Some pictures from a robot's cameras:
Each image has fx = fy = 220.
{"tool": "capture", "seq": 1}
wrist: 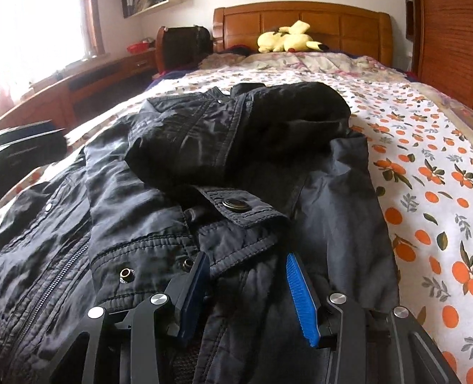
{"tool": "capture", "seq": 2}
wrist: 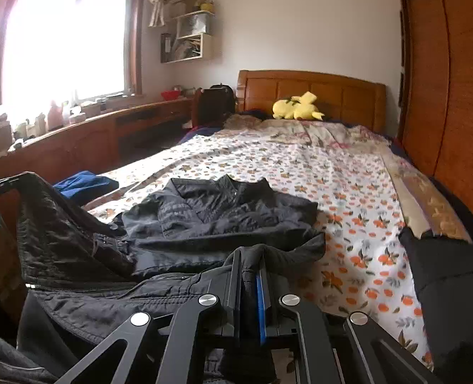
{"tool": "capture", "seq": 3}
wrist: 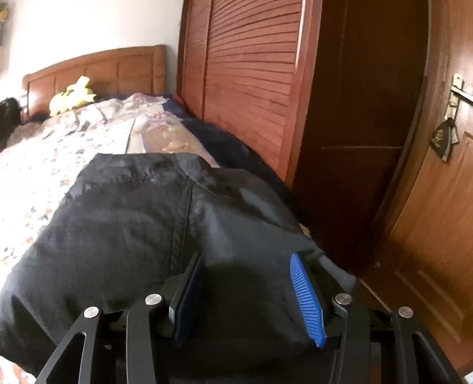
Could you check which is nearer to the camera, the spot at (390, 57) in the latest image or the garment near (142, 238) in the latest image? the garment near (142, 238) in the latest image
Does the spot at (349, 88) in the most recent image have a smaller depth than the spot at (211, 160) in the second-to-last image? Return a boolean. true
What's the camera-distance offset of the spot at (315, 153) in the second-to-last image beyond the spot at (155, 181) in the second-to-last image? 30.9 cm
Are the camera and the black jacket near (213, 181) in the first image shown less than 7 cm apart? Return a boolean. false
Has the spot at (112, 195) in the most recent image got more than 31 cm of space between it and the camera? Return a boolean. false
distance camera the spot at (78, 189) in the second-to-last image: 61.7 cm
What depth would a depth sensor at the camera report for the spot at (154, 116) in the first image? 42.5 cm
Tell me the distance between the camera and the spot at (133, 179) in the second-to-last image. 85.1 cm
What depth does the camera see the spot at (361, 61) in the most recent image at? 35.9 cm
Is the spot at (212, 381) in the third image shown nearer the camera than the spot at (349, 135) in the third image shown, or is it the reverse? the spot at (212, 381) in the third image shown
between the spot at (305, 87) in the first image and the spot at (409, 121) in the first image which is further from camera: the spot at (409, 121) in the first image
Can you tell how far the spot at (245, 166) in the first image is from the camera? 23.2 cm
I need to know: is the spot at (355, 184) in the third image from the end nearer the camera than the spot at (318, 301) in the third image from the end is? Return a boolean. false
